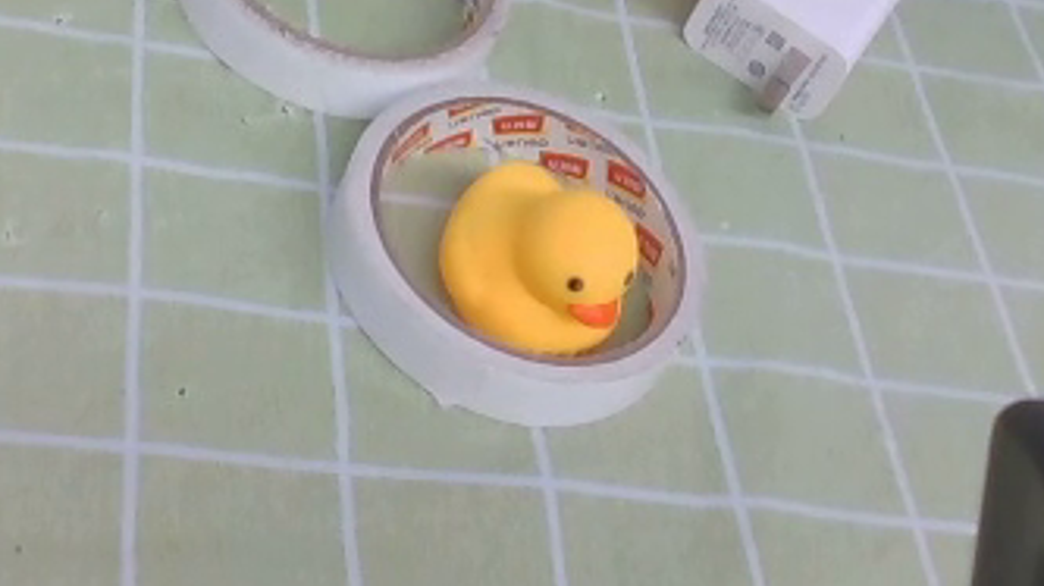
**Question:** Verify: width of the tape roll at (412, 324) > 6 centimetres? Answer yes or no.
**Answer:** yes

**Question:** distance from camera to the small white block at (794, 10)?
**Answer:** 54.1 centimetres

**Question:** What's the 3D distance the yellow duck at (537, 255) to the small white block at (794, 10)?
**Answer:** 13.9 centimetres

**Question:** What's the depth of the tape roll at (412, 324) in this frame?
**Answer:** 44.1 centimetres

